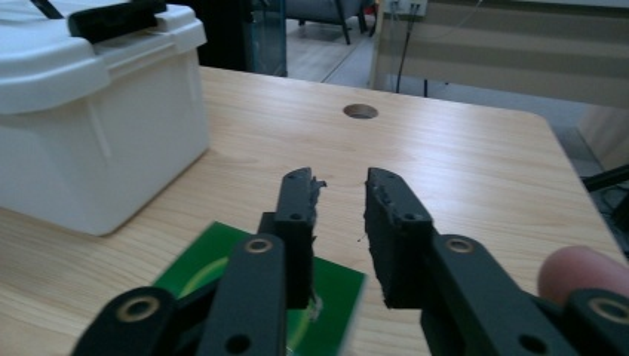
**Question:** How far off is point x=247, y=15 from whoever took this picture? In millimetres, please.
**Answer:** 1499mm

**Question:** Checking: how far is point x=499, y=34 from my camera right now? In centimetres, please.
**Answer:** 130.6cm

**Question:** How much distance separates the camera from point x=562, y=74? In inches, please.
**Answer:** 52.5in

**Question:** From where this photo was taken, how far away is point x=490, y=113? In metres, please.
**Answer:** 0.461m

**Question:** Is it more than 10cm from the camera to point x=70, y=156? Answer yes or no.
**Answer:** yes

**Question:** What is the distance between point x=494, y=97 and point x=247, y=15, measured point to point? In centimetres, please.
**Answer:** 166.3cm

